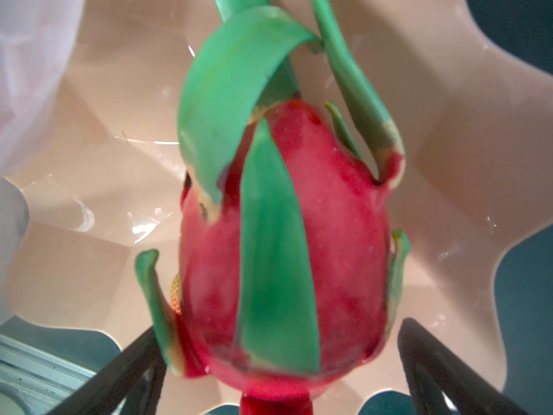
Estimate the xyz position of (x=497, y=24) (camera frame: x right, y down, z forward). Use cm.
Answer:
(10.6, -8.2, 10.8)

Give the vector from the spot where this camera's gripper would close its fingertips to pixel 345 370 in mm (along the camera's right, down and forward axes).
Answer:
(20, -4, -27)

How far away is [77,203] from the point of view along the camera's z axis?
0.145m

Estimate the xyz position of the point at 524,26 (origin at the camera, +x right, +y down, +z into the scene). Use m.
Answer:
(0.118, -0.081, 0.107)

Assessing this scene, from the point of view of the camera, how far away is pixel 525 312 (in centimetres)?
15.4

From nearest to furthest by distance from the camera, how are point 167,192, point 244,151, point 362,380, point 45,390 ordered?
point 244,151 → point 362,380 → point 167,192 → point 45,390

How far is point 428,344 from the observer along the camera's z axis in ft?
0.253

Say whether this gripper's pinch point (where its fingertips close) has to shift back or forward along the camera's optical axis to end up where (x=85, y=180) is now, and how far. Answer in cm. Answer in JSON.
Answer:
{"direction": "forward", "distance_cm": 4.6}

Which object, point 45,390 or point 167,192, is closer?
point 167,192

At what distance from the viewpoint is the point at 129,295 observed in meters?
0.155

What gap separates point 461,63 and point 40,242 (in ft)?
0.709

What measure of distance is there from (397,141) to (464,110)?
3.5 centimetres

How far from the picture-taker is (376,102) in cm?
6.8

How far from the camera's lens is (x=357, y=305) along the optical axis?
0.066 meters

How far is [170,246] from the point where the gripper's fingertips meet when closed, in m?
0.098

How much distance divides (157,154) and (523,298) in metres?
0.250

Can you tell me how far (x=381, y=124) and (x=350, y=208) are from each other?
0.086 feet

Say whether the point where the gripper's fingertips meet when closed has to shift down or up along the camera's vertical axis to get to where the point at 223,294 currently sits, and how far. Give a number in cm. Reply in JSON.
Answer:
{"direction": "up", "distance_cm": 2.6}

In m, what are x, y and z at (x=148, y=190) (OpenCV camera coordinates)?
(-0.082, -0.011, 0.150)

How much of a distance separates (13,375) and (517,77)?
1.549 feet

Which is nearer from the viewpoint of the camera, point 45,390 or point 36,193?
point 36,193

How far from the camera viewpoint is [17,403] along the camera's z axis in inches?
10.93

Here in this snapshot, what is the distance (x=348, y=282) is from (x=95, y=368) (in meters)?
0.314

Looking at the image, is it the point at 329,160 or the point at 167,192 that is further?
the point at 167,192

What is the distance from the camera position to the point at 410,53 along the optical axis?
80mm

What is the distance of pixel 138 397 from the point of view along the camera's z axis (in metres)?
0.083

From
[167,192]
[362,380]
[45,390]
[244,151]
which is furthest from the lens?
[45,390]
